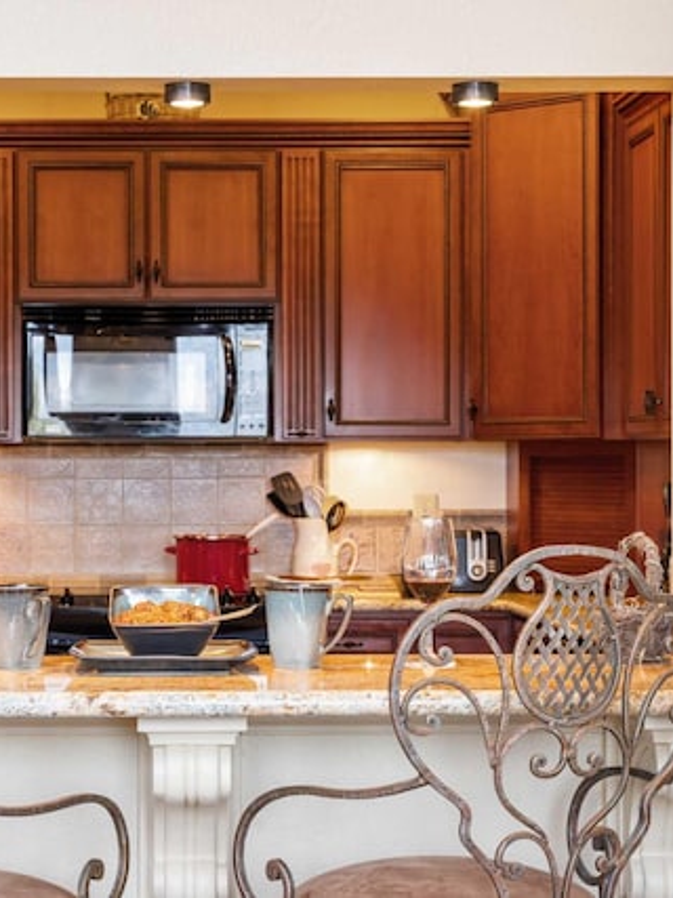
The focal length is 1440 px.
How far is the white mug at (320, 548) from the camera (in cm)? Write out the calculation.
Edge pixels: (292, 548), (357, 548)
Actual span ≈ 19.5 cm
Apparent span = 357 - 292 = 65 px
Distance = focal length × actual span / apparent span = 1440 × 19.5 / 65 = 432.0 cm
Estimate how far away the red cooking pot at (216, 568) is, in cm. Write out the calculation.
Edge pixels: (165, 552), (257, 552)
Actual span ≈ 27.1 cm
Apparent span = 257 - 165 = 92 px
Distance = focal length × actual span / apparent span = 1440 × 27.1 / 92 = 424.2 cm
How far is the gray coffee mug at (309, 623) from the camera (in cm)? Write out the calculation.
Edge pixels: (308, 580), (308, 670)
Actual span ≈ 14.0 cm
Apparent span = 670 - 580 = 90 px
Distance = focal length × actual span / apparent span = 1440 × 14.0 / 90 = 224.0 cm
